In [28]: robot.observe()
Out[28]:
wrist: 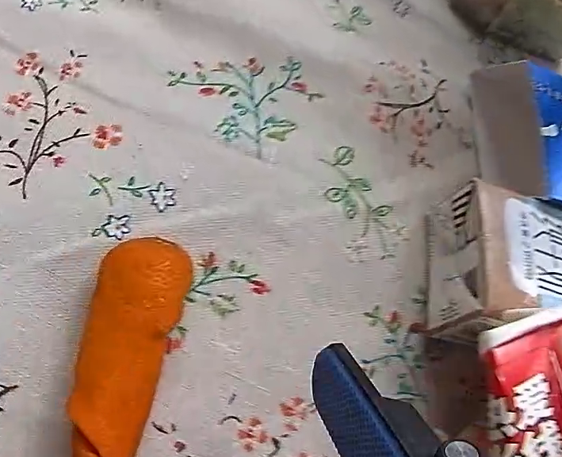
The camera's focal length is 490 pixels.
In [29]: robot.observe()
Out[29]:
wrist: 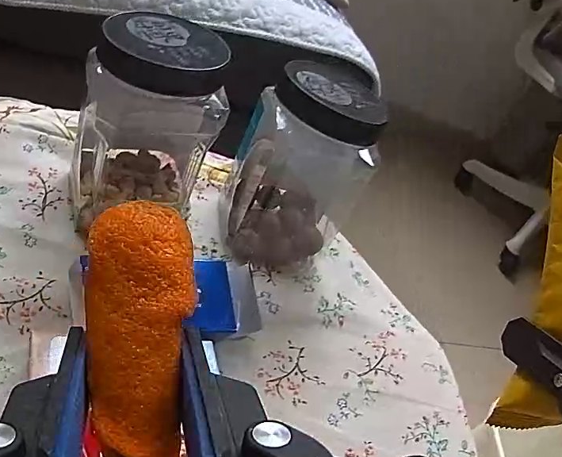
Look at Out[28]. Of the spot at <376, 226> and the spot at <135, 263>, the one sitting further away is the spot at <376, 226>.
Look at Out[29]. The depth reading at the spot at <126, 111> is thirty centimetres.
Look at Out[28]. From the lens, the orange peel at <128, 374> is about twelve centimetres away.
